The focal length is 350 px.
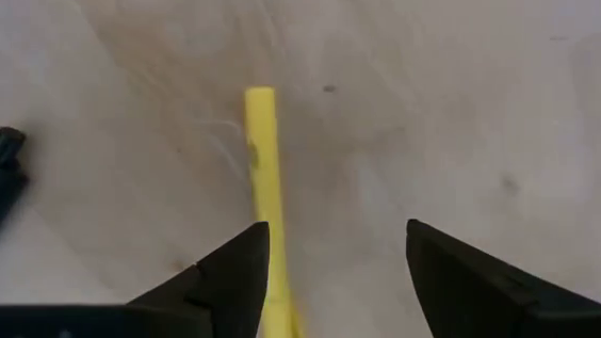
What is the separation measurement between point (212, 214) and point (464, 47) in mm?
104

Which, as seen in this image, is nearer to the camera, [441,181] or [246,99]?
[246,99]

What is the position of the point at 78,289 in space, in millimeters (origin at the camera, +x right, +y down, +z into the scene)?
(-78, 42, 120)

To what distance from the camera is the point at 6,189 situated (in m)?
0.10

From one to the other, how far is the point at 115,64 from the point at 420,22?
9.4 cm

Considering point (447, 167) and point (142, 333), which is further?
point (447, 167)

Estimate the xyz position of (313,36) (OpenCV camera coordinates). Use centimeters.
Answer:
(0.4, -4.0, 10.6)

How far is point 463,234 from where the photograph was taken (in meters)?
0.15

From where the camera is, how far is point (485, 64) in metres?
0.12

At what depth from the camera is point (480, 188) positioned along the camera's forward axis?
0.465 ft

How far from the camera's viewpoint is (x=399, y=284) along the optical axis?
5.96 inches

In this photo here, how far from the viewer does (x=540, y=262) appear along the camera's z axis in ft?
0.55

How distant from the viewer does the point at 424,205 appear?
0.455 ft

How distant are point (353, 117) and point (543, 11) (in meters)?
0.08

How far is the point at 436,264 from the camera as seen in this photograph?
0.09 metres

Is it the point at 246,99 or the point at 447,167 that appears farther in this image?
the point at 447,167

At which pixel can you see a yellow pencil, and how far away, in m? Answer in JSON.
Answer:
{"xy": [265, 184], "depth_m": 0.119}
